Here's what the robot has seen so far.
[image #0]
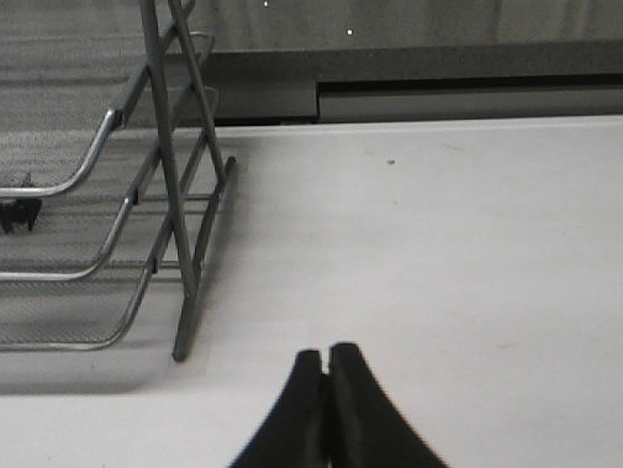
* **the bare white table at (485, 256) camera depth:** 51.7 centimetres
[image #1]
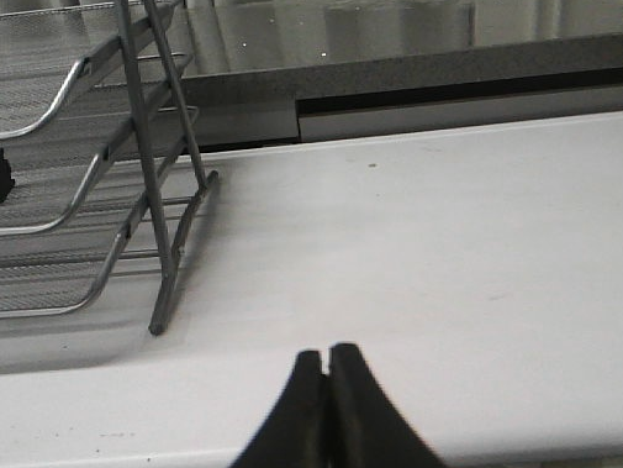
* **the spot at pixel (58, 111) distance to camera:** 35.2 centimetres
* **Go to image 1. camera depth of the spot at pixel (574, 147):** 64.2 centimetres
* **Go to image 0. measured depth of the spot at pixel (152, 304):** 49.7 centimetres
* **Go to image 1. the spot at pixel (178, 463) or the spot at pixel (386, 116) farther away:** the spot at pixel (386, 116)
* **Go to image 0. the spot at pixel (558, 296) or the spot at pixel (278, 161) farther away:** the spot at pixel (278, 161)
